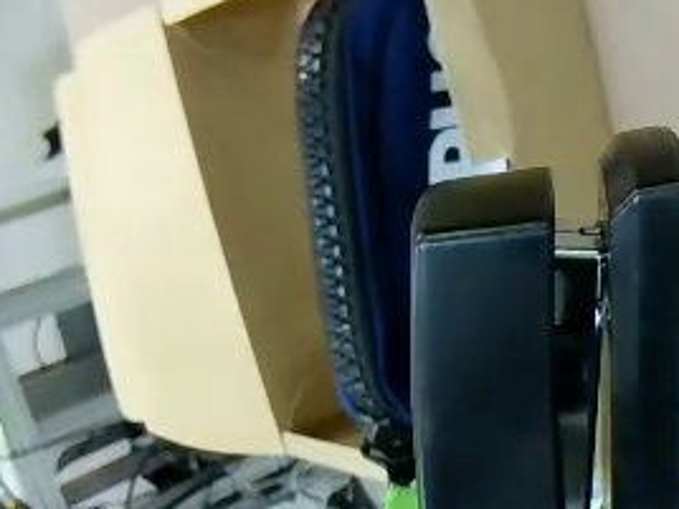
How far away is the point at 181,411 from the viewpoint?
0.552m

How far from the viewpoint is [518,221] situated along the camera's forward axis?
0.107 m

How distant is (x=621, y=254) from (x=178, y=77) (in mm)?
377

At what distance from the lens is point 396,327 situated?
0.363 meters

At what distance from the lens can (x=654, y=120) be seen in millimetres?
348

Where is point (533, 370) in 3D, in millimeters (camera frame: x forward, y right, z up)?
(108, 23, -14)

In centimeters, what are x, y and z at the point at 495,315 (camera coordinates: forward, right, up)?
(10.8, 1.8, -0.7)

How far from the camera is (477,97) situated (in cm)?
31.8

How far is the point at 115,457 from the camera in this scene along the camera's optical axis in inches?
94.72

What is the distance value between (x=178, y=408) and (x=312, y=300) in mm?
124

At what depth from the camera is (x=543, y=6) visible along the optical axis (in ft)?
1.111

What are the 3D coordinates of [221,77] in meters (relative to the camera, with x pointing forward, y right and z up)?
(0.467, -0.062, 0.090)

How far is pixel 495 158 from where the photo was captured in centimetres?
32.0

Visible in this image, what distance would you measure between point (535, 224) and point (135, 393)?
0.529 m

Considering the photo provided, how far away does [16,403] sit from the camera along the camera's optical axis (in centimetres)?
194.9

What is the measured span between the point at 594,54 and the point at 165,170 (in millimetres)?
236

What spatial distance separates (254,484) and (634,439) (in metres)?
2.327

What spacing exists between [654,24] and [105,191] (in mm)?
349
